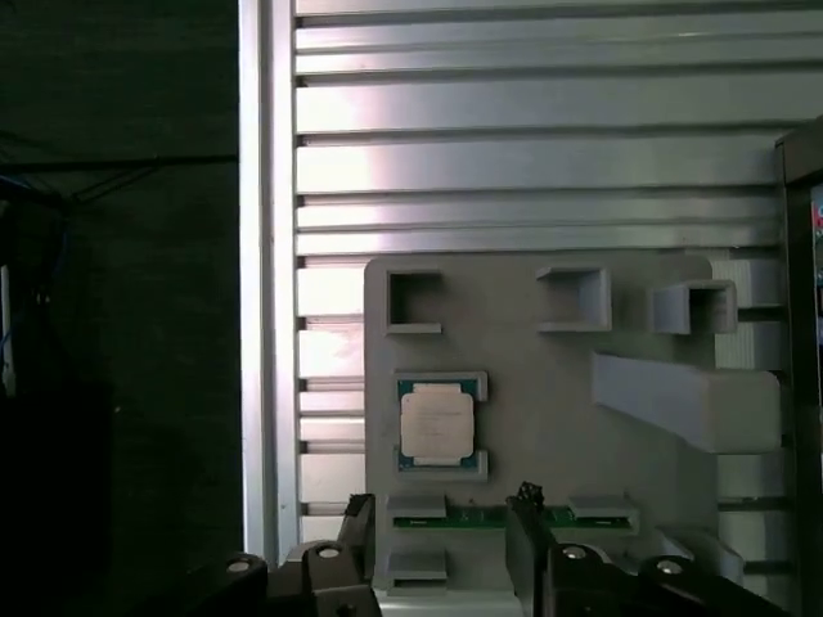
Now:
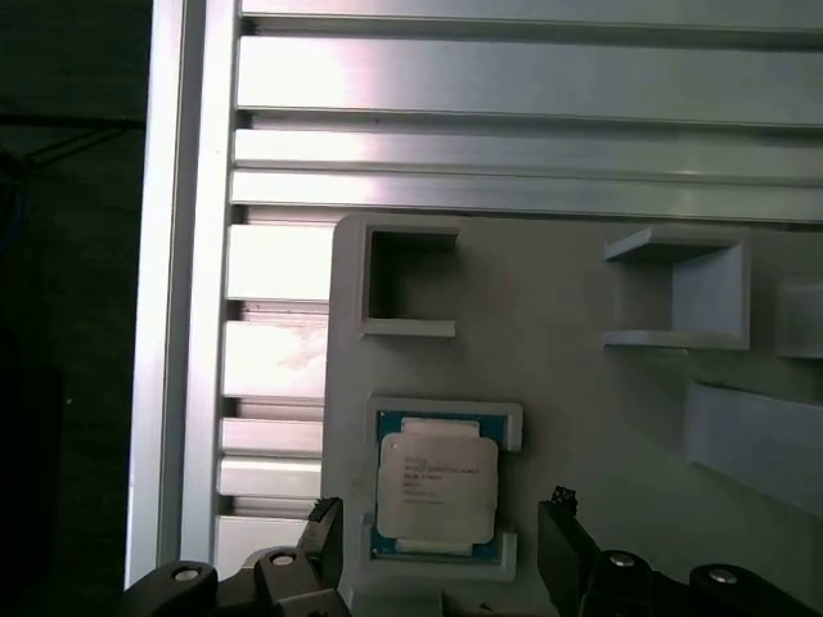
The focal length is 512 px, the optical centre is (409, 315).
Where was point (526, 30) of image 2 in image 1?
[480, 132]
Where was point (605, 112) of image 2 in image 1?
[532, 183]
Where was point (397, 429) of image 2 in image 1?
[411, 391]
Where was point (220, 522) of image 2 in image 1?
[302, 458]
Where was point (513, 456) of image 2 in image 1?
[483, 404]
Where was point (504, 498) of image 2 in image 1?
[480, 432]
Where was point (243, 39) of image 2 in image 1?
[299, 149]
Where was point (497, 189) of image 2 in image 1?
[466, 237]
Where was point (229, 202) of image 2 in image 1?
[295, 255]
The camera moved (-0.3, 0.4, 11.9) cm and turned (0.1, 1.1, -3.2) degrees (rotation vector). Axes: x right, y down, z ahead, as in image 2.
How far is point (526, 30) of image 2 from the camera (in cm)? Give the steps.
Same point in image 1: (480, 132)
Lens distortion: small
Without the rotation = (480, 132) rotated by (-0.1, -1.1, 3.2) degrees = (480, 137)
Parallax in y = 137 - 30 = 107 px
Pixels from centre = 137 - 315 = -178 px
Depth = (focal length × move down - pixels from centre × move ahead) / parallax = (512 × 0.4 - (-178) × 11.9) / 107 = (204.8 - (-2118.2)) / 107 = 2323 / 107 = 21.7 cm
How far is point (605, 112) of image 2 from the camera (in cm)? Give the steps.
Same point in image 1: (532, 183)
Lens distortion: small
Without the rotation = (532, 183) rotated by (-0.1, -1.1, 3.2) degrees = (529, 191)
Parallax in y = 191 - 112 = 79 px
Pixels from centre = 191 - 315 = -124 px
Depth = (focal length × move down - pixels from centre × move ahead) / parallax = (512 × 0.4 - (-124) × 11.9) / 79 = (204.8 - (-1475.6)) / 79 = 1680.4 / 79 = 21.3 cm
